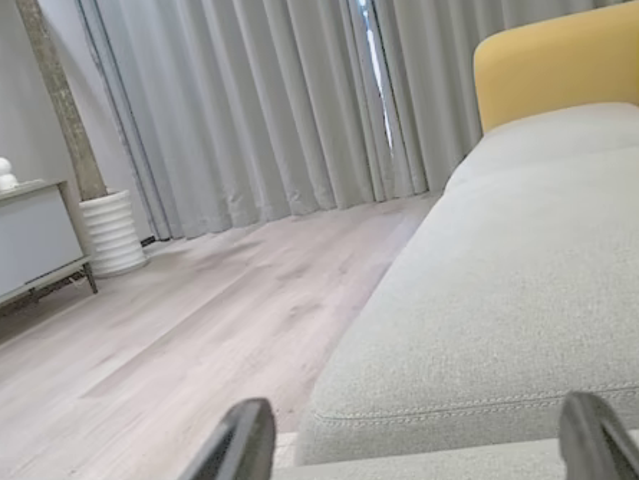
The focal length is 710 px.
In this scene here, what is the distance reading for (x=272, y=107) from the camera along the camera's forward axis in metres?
3.925

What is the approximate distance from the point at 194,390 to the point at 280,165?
7.815ft

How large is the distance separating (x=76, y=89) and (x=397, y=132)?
1.625 m

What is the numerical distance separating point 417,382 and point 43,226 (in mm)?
2673

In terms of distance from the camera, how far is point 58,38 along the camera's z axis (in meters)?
3.802

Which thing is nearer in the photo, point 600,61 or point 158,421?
point 158,421

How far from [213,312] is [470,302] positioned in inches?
70.81

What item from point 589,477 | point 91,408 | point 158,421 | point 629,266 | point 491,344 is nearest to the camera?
point 589,477

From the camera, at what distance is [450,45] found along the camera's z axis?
357.2 cm

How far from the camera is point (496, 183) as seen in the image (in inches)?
53.82

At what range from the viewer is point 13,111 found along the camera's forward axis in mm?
3499

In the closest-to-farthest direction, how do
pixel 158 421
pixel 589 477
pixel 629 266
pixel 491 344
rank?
pixel 589 477 → pixel 491 344 → pixel 629 266 → pixel 158 421

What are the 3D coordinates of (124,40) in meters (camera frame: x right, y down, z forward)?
(-0.998, -1.013, 4.067)

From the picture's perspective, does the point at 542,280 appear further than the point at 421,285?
No

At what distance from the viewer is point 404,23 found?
362.0cm

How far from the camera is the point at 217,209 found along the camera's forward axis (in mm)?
4146

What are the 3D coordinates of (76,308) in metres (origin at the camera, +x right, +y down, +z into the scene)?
(-0.968, 0.285, 2.985)

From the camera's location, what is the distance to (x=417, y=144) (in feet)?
12.245

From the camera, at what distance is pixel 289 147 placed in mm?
3942

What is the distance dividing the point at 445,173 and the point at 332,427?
3205mm

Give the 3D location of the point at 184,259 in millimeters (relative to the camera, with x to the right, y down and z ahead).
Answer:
(-626, 103, 3479)

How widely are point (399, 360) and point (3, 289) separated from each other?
241.6 centimetres
